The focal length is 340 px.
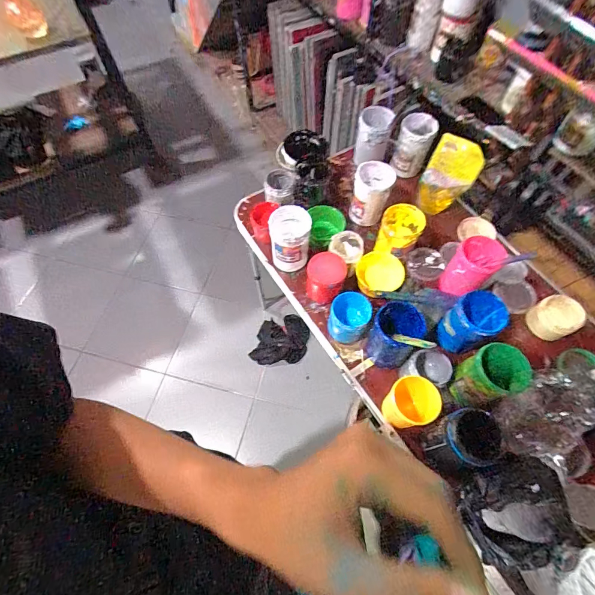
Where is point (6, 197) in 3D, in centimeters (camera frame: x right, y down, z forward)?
(-141.2, -48.8, 167.2)

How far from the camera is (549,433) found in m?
0.68

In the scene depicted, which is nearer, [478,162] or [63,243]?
[478,162]

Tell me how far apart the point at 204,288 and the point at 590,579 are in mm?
1494

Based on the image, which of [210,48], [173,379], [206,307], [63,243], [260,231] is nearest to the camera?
[260,231]

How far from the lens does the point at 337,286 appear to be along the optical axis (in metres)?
0.82

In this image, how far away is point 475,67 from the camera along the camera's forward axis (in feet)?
3.61

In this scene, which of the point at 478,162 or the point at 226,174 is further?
the point at 226,174

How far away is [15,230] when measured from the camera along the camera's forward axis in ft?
5.66

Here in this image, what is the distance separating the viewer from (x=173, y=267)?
1734 mm

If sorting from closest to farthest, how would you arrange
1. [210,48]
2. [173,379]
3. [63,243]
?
1. [173,379]
2. [63,243]
3. [210,48]

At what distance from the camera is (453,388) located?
0.72 m

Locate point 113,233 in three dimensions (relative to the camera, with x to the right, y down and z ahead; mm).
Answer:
(-981, -344, 1837)

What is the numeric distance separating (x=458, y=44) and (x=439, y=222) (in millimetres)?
580

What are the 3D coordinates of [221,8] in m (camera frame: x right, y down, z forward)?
(-0.389, -1.468, 1.750)

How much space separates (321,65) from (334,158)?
2.210 feet

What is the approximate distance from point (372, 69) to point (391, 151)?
0.54 metres

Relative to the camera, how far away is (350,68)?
4.181ft

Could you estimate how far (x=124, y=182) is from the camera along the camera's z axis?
72.48 inches

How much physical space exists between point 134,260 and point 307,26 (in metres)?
1.32

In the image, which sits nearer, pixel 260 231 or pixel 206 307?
pixel 260 231

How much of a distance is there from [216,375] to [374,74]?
131.9 cm

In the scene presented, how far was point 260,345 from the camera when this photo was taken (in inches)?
58.72
